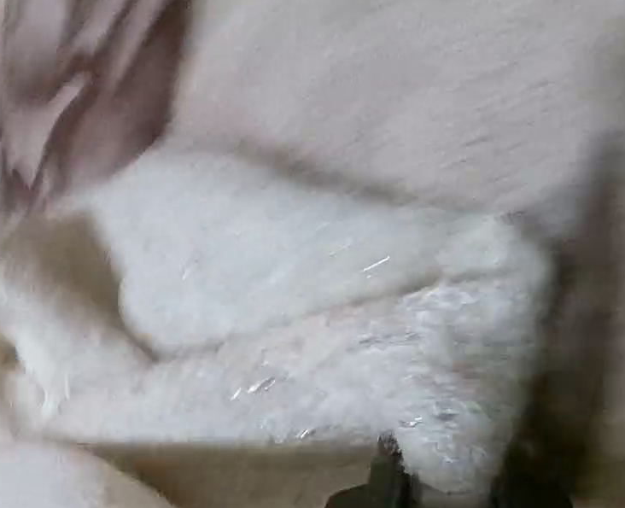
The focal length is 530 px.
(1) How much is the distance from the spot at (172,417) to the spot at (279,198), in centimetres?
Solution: Approximately 7.5 centimetres
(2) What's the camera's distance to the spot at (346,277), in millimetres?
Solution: Approximately 130 millimetres
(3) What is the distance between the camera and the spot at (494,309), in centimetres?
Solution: Approximately 10.2 centimetres
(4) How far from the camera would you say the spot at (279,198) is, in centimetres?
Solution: Approximately 14.7 centimetres
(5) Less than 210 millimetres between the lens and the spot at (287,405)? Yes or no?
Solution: Yes
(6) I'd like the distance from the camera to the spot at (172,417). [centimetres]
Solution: Approximately 15.7 centimetres
